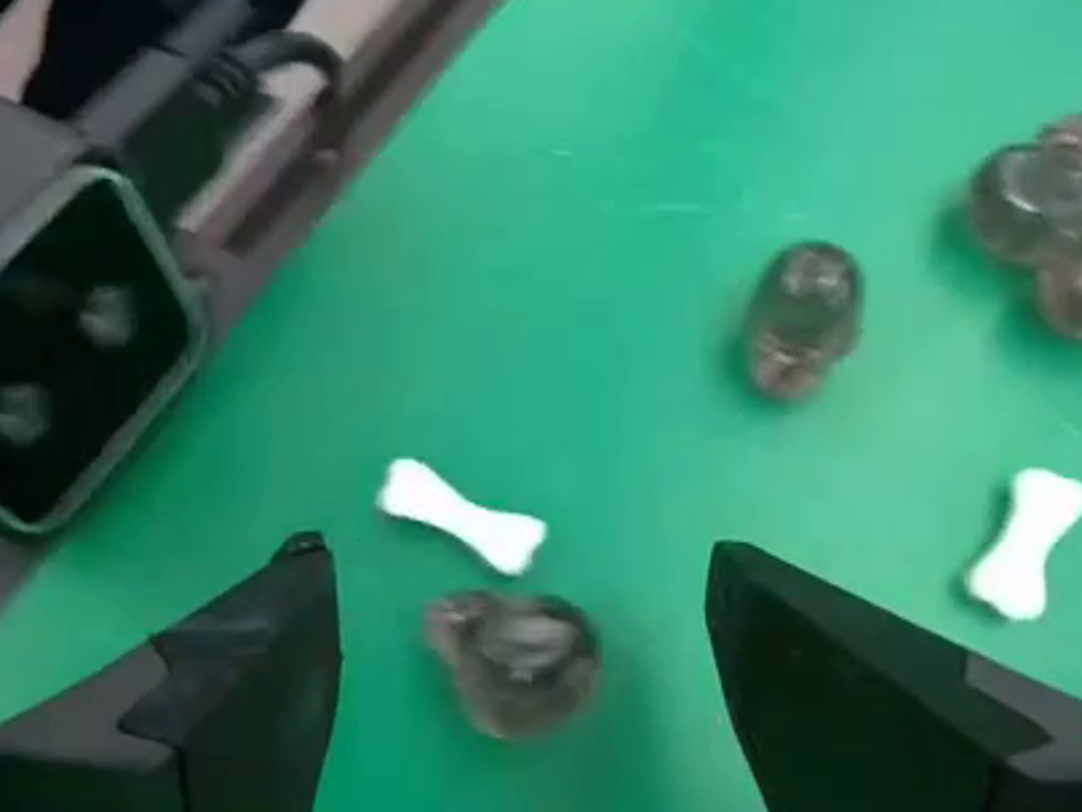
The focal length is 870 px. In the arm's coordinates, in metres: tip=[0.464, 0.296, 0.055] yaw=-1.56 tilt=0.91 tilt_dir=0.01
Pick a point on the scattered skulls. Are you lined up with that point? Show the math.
Scattered skulls: at (514, 661)
Where the gripper would land if lowered straight down: (524, 629)
Offset right in the picture ~ -0.002 m
Offset up in the picture ~ -0.005 m
Picture right, in the arm's axes = (cos(yaw), sin(yaw)) = (cos(-1.56), sin(-1.56)) = (0.011, -1.000)
Picture up, in the arm's axes = (-sin(yaw), cos(yaw)) = (1.000, 0.011)
Move = offset right * picture right + offset up * picture up = -0.002 * (0.011, -1.000) + (-0.005) * (1.000, 0.011) = (-0.005, 0.002) m
Target = tip + move = (0.464, 0.296) + (-0.005, 0.002) = (0.459, 0.298) m
Distance to move = sqrt((-0.005)**2 + 0.002**2) = 0.005 m
Lined up (within 0.02 m)? 0.005 < 0.02, so yes
